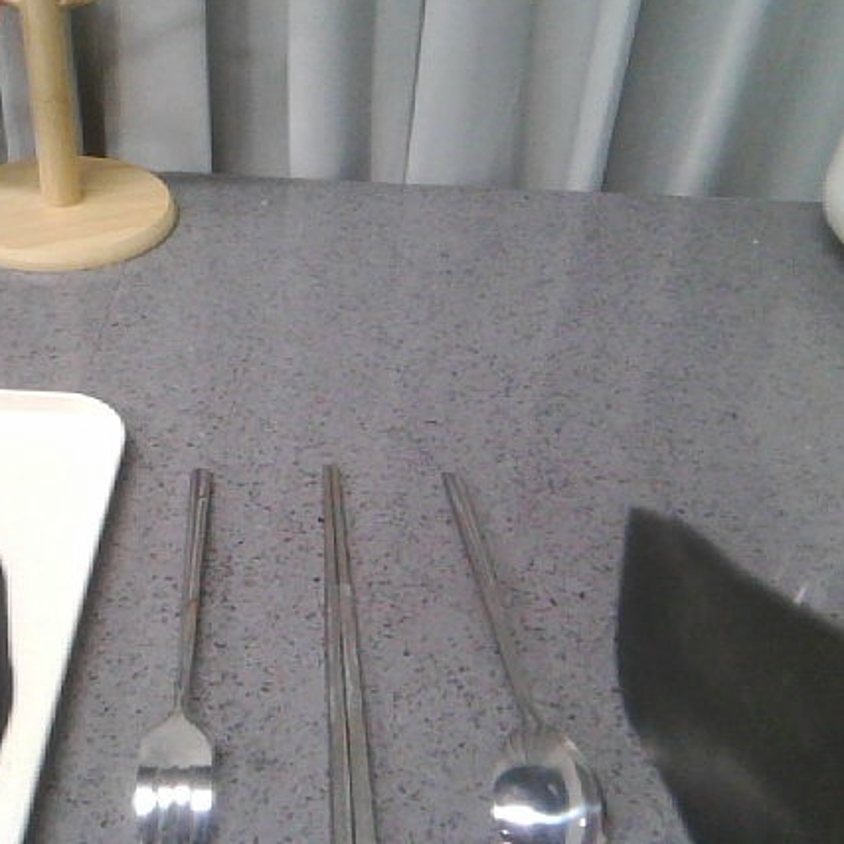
**Question:** What is the full left/right, up/down, forward/back move of the jaws toward the fork at 174,793 (cm)?
**Answer:** left 4.5, down 17.5, forward 14.7

**Question:** If the end effector should aim straight at the spoon at 548,795, what in-plane move is needed (cm)?
**Answer:** right 7.7, down 18.1

**Question:** how much further does the gripper need to advance to be level with the spoon at 548,795
(in cm) Leave out the unit.
**Answer:** 15.3

